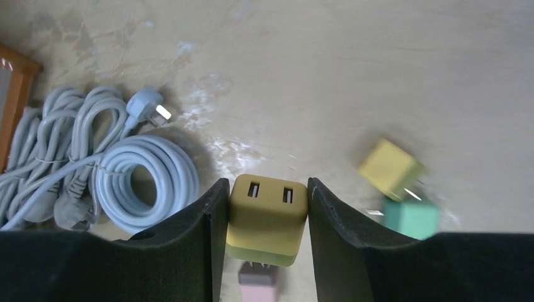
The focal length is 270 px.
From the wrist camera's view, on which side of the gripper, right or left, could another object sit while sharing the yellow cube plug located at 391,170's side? right
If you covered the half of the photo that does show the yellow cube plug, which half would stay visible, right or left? left
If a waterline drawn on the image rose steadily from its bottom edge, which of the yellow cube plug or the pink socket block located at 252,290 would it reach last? the yellow cube plug
